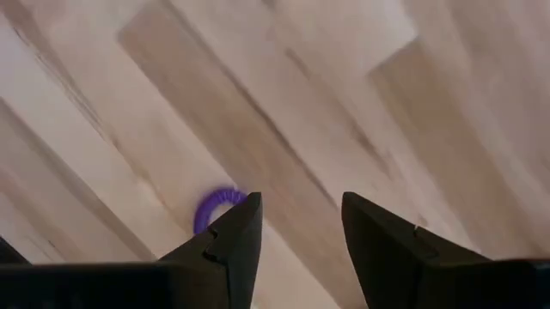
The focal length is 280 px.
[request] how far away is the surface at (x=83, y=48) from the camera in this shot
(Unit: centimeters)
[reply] 18.6 centimeters
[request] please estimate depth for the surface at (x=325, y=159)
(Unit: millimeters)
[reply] 187 millimeters
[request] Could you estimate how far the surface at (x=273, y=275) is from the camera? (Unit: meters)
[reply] 0.223 meters
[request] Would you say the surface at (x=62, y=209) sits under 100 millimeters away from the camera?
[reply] No
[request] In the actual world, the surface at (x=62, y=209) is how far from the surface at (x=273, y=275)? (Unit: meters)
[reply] 0.185 meters
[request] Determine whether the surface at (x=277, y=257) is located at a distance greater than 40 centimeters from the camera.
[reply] No
